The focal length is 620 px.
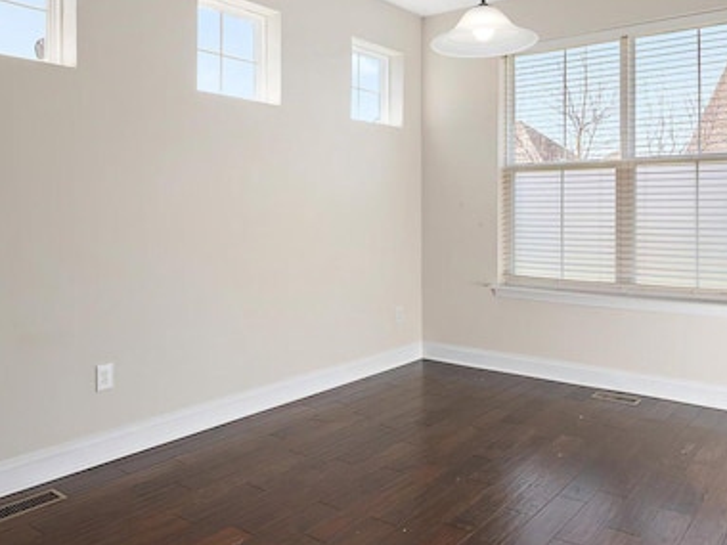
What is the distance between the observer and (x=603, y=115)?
4139 millimetres

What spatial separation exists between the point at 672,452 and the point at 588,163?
6.64ft

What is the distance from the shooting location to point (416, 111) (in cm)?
504

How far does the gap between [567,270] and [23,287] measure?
335 centimetres

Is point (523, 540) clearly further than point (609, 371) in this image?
No

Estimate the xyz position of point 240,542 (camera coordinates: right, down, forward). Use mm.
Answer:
(-448, 1000, 2480)

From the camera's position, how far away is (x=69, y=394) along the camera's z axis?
10.4 ft

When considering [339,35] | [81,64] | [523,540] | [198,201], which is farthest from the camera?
[339,35]

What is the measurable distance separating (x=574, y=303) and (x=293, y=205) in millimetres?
2074

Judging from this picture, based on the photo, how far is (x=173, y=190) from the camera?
11.4 feet

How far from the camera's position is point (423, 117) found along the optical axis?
508 cm

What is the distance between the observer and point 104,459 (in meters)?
3.30

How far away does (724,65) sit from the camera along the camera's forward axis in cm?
358

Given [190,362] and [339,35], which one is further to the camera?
[339,35]

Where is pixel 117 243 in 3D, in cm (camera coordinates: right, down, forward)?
(-122, -16, 327)

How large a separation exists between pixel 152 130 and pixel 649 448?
10.1 feet

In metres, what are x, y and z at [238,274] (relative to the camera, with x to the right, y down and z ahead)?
(-0.73, 0.00, 3.83)

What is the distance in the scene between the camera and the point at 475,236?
4870 mm

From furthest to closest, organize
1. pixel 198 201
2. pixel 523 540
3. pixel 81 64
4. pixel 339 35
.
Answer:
pixel 339 35
pixel 198 201
pixel 81 64
pixel 523 540

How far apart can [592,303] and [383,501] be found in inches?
88.5

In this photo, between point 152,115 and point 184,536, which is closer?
point 184,536

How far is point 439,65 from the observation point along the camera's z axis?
496 cm

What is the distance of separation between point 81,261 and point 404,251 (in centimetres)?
255
